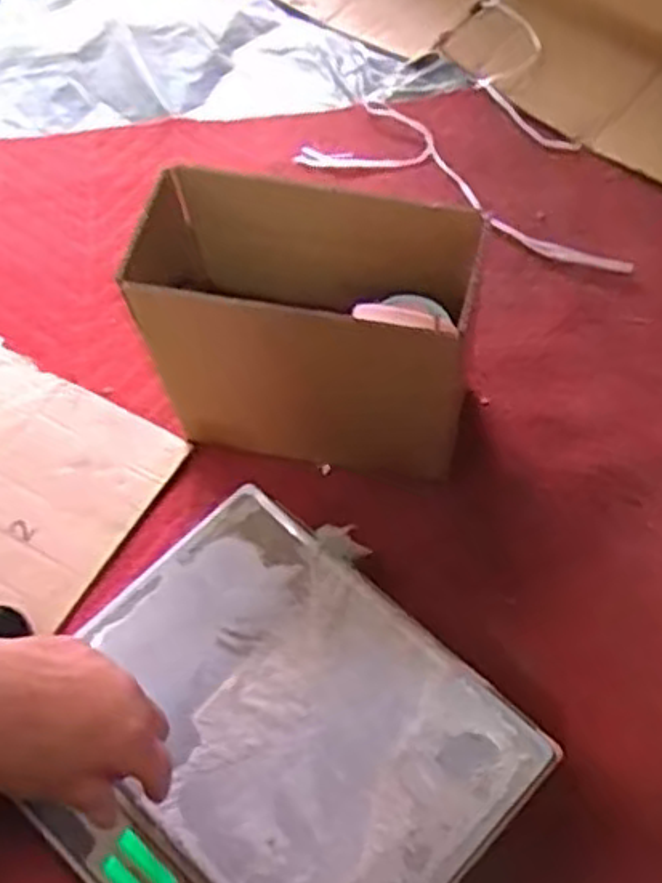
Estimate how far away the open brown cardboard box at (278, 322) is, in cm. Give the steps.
Edge pixels: (119, 291), (468, 346)
True size ≈ 31.2 cm
Size in the image = sqrt((468 - 119)^2 + (346 - 291)^2) = 353 px
Focal length ≈ 920 px
Distance = focal length * true size / size in the image = 920 * 31.2 / 353 = 81.3 cm
